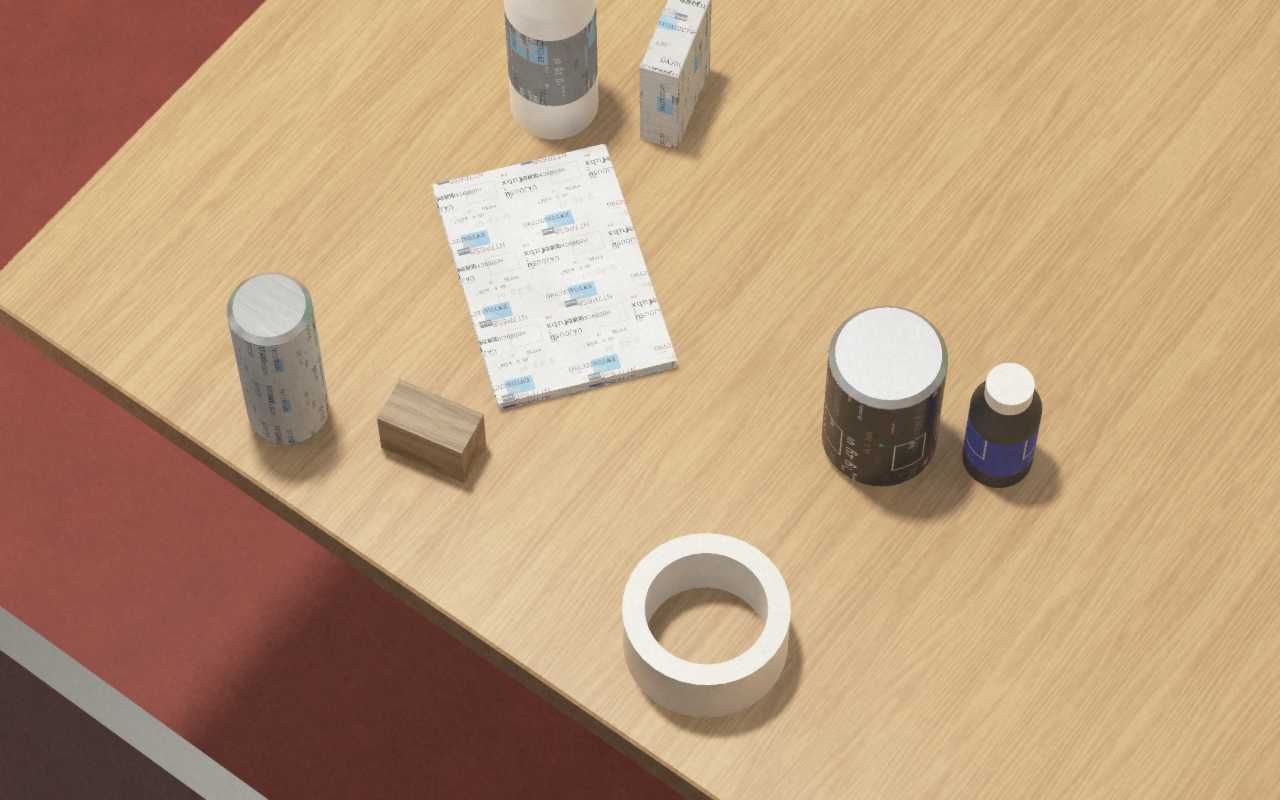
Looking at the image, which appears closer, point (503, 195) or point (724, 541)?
point (724, 541)

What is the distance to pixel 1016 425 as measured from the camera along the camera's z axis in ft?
7.164

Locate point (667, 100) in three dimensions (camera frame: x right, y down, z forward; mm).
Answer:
(18, -198, 2326)

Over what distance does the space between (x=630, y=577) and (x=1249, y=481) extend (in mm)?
409

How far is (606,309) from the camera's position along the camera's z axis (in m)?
2.301

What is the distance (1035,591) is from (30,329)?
26.70 inches

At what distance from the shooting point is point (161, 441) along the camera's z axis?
10.034ft

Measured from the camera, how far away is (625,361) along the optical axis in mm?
2281

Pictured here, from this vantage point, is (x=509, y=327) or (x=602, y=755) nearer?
(x=509, y=327)

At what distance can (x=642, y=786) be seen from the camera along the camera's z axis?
9.505 feet

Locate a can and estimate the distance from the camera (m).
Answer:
(883,395), 2.153 m

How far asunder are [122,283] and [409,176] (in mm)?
205

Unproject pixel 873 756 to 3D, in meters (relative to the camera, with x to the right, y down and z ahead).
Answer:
(0.143, 0.219, 2.155)

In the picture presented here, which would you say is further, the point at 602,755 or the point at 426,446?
the point at 602,755

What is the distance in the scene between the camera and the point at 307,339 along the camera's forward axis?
216.7cm

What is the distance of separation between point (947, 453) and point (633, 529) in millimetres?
209

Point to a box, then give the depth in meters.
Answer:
[674, 70], 2.302 meters

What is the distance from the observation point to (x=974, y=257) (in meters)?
2.331

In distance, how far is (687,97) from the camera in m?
2.353
